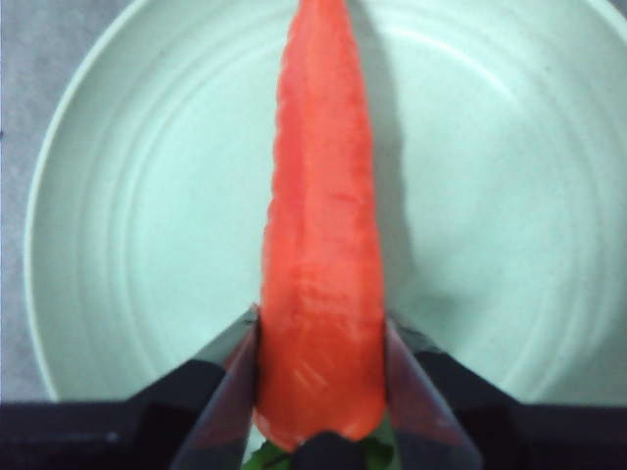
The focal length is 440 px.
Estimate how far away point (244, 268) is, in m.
0.156
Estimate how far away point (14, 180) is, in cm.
18.3
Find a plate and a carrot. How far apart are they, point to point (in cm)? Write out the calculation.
Plate: pixel (126, 196), depth ≈ 17.0 cm
Carrot: pixel (318, 235), depth ≈ 11.4 cm
Gap across the image ≈ 7.5 cm
Depth gap = 17.0 − 11.4 = 5.6 cm
Straight-line distance = √(gap across the image² + depth gap²) = √(7.5² + 5.6²) = 9.4 cm
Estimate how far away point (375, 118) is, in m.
0.149
